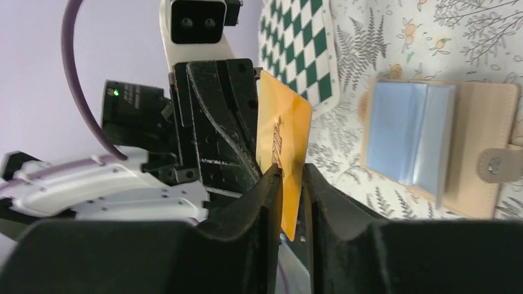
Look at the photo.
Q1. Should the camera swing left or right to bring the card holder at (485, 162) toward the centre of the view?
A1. right

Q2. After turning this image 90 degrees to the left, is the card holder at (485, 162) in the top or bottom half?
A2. top

